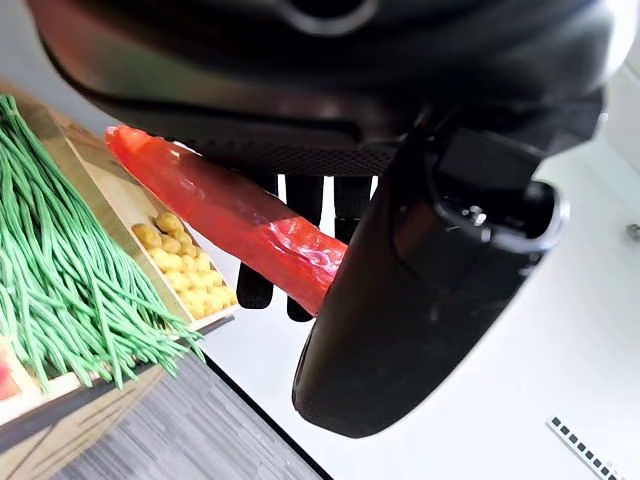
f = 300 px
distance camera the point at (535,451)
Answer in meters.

1.809 meters.

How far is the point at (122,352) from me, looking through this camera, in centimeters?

36.6 centimeters.

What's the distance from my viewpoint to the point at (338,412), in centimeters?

8.7 centimeters.

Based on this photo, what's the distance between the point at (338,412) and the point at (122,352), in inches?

15.2 inches.

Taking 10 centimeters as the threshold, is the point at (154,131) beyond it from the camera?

No.

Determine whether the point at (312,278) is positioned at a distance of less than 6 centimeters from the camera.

No.

